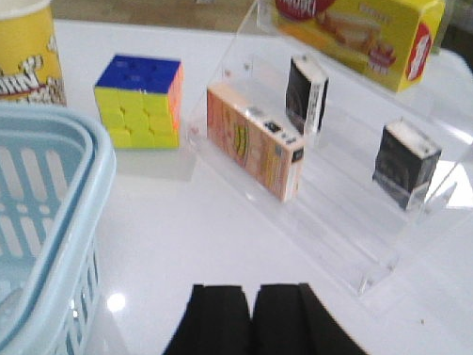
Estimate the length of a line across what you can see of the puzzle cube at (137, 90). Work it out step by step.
Real size ~ 11.3 cm
Edge pixels: (134, 147), (140, 58)
Size in pixels = sqrt((140 - 134)**2 + (147 - 58)**2) = 89 px
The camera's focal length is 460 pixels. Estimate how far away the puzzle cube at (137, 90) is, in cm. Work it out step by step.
Distance from the camera = focal length * real size / size in pixels = 460 * 11.3 / 89 = 58.4 cm
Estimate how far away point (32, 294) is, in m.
0.231
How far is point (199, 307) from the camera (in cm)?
10.5
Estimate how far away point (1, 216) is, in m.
0.404
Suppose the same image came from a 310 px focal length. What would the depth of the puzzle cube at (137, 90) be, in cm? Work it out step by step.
Distance from the camera = focal length * real size / size in pixels = 310 * 11.3 / 89 = 39.4 cm
